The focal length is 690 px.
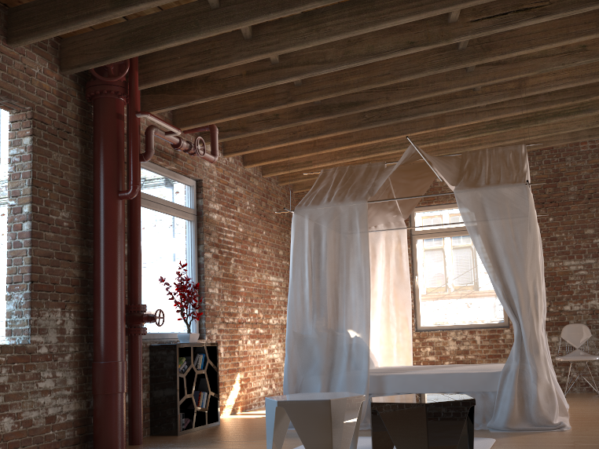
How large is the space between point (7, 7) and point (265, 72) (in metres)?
2.21

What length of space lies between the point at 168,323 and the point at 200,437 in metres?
1.39

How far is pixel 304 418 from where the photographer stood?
151 inches

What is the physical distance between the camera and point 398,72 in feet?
21.6

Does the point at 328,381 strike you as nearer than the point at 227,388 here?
Yes

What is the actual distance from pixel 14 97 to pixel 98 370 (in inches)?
86.6

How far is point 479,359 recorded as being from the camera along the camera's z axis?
9.37m

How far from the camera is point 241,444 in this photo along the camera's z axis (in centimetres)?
559

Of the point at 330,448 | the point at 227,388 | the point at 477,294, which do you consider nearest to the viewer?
the point at 330,448

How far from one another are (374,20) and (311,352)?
3.01 meters

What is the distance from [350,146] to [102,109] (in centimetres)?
351

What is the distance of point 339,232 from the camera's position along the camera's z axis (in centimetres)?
661

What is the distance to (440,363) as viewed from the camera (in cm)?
954

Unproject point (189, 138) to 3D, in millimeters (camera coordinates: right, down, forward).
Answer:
(-1214, -948, 7727)

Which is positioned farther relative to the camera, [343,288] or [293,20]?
[343,288]

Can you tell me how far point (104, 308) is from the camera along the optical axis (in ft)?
18.4

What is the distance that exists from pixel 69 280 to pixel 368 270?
2.63 m

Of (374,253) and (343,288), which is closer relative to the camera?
(343,288)

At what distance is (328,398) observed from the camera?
390cm

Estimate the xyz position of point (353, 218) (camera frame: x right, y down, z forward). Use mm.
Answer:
(511, -54, 6570)

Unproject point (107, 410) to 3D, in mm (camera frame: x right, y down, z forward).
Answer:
(-1523, 1486, 5476)

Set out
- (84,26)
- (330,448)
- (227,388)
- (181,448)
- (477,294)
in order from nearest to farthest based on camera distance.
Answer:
1. (330,448)
2. (84,26)
3. (181,448)
4. (227,388)
5. (477,294)

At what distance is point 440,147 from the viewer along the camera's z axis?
30.6 feet
